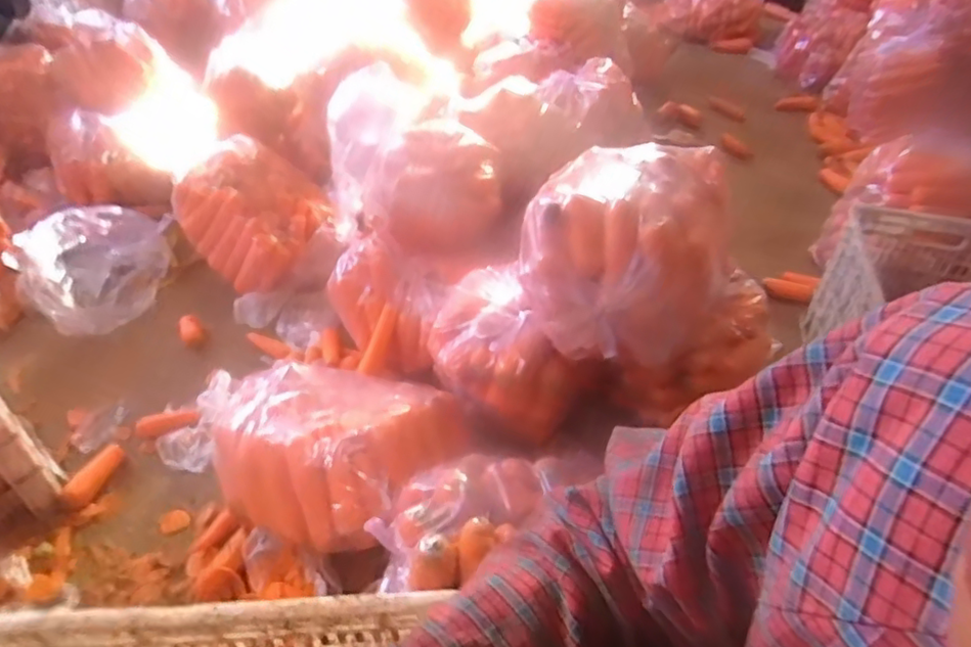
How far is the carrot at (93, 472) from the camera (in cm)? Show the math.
Edge pixels: (65, 505), (123, 448)
True size ≈ 12.5 cm
Size in the image = √((123 - 65)² + (505 - 448)²) = 81 px
Focal length ≈ 620 px
Depth = focal length × true size / size in the image = 620 × 12.5 / 81 = 95.7 cm
